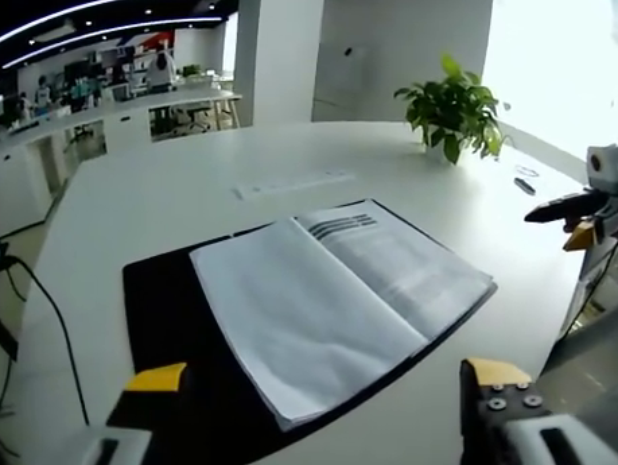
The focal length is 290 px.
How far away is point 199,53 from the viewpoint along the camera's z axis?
18.718ft

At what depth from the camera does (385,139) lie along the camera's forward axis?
1.086 metres

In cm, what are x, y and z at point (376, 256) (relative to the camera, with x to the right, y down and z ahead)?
(9.9, 3.5, 40.9)

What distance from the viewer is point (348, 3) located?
8.925ft

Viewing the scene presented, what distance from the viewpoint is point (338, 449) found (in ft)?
0.625

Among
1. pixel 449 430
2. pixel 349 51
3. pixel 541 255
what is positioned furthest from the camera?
pixel 349 51

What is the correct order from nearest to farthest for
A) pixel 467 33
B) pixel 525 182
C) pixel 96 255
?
pixel 96 255
pixel 525 182
pixel 467 33

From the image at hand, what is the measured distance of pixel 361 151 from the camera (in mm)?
896

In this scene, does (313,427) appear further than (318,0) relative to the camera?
No

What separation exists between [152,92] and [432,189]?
4.475m

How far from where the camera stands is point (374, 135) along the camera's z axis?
3.731 ft

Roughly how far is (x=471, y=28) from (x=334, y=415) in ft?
9.652

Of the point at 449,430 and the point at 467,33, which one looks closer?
the point at 449,430

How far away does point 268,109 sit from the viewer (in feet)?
9.163

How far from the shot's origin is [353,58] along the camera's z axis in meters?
2.893

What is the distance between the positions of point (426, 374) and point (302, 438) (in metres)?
0.145

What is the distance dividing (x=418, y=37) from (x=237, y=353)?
10.236 feet

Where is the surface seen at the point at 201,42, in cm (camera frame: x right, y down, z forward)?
(-275.6, -472.7, 556.8)

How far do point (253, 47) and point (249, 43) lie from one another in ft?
0.354

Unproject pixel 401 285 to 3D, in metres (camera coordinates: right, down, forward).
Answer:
(0.124, 0.070, 0.361)

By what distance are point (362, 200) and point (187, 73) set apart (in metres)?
5.305

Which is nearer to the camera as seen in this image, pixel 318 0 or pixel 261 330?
pixel 261 330

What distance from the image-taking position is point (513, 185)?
2.684 ft
